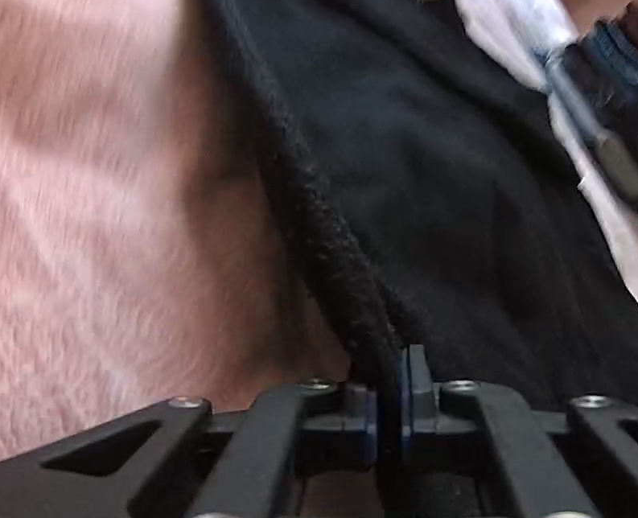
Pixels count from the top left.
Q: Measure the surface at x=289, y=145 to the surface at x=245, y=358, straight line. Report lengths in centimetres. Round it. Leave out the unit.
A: 6
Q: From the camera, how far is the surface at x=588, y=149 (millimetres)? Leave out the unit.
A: 770
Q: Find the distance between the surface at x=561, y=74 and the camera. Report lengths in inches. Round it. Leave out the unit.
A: 33
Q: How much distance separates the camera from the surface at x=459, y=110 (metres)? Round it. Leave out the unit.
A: 0.38
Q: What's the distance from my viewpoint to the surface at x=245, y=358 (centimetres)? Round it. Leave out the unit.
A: 16
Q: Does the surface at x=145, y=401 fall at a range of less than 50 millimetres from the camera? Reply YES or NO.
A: NO
